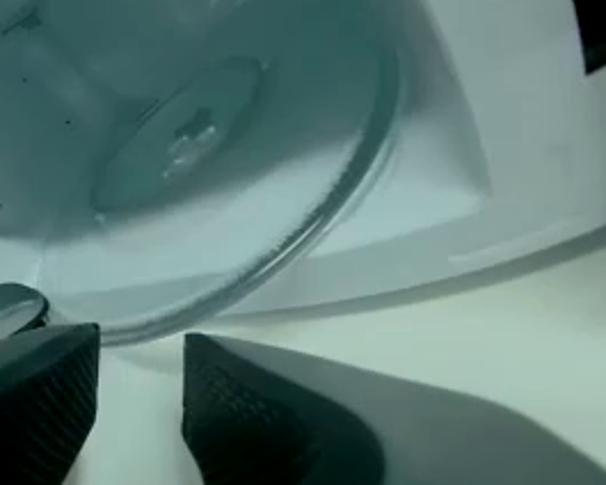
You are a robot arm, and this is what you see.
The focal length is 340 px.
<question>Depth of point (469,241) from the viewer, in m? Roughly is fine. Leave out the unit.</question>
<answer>0.10</answer>
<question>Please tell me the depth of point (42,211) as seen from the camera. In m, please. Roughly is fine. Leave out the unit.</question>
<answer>0.24</answer>
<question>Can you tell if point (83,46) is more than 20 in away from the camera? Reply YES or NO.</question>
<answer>NO</answer>
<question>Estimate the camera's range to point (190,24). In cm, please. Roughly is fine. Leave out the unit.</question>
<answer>27</answer>
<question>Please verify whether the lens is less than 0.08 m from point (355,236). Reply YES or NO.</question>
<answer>NO</answer>
